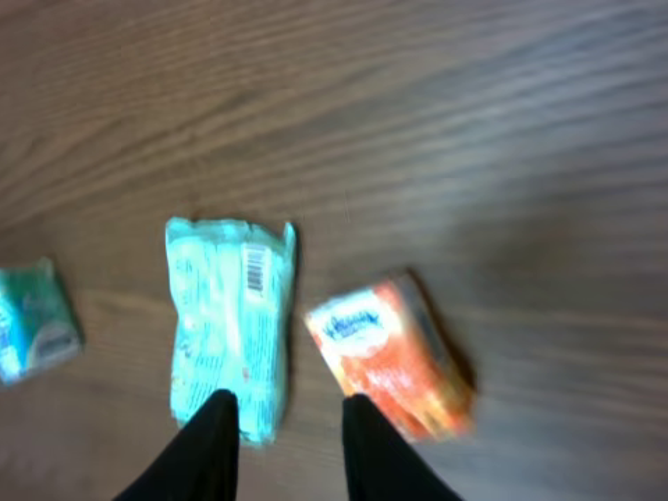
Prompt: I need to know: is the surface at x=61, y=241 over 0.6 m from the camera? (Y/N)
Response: N

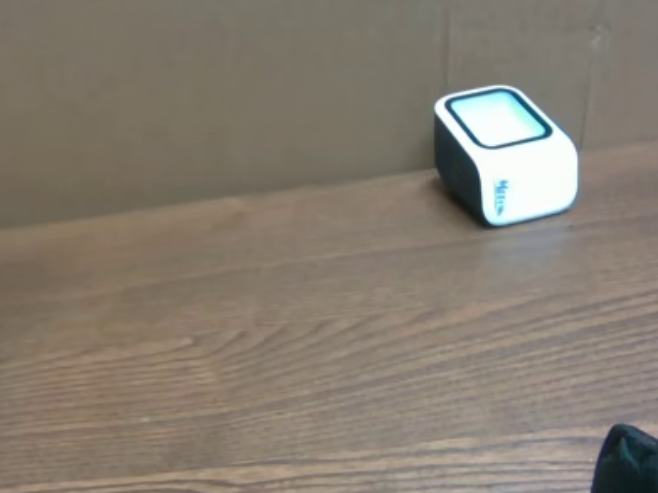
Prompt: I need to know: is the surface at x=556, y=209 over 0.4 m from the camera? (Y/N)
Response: Y

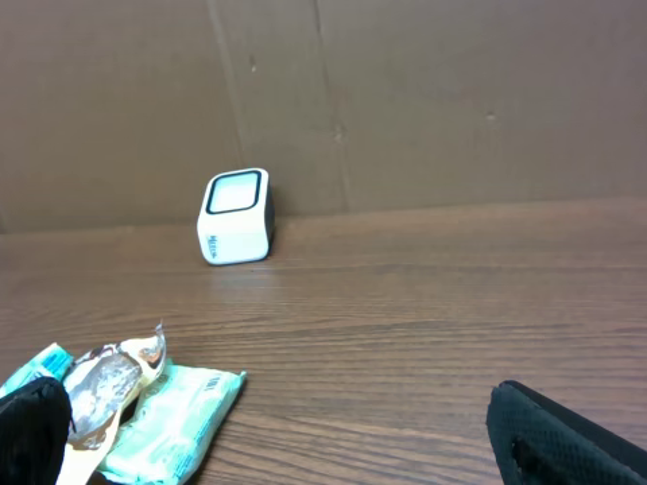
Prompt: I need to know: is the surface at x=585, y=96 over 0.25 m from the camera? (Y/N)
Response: Y

